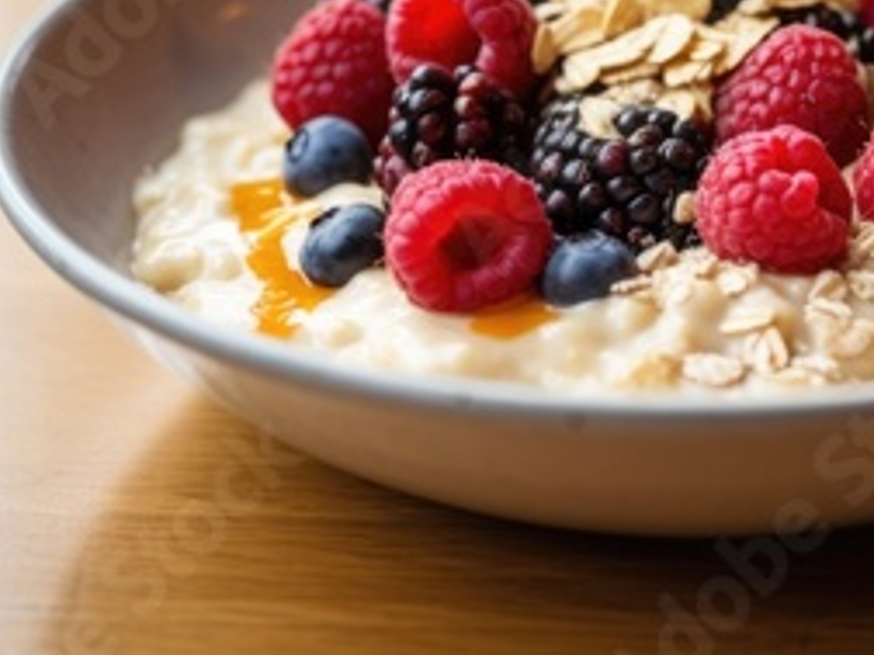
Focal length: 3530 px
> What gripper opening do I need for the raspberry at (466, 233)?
0.8 inches
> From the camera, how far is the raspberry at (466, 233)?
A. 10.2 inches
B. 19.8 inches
B
